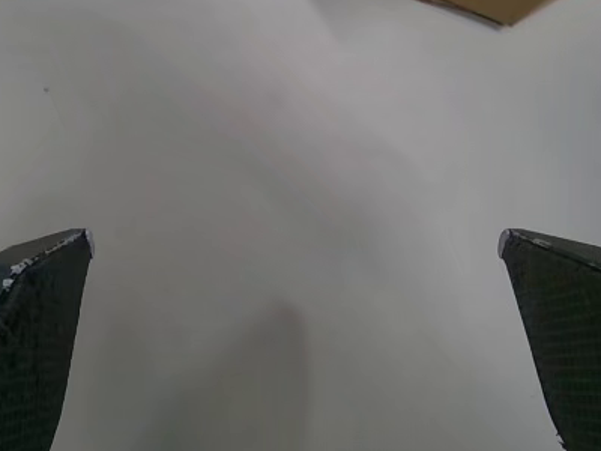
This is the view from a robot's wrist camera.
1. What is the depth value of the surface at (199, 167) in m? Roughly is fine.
0.12
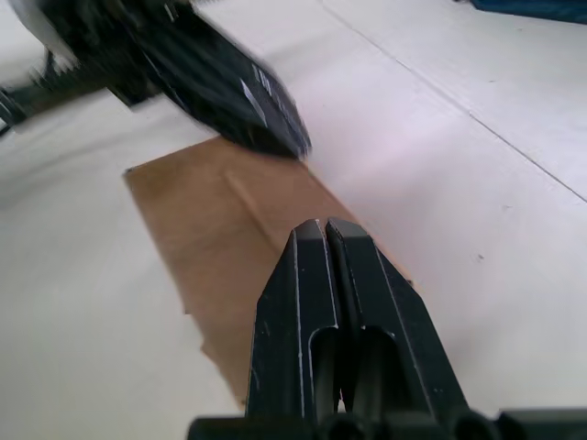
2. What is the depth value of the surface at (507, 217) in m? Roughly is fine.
0.21
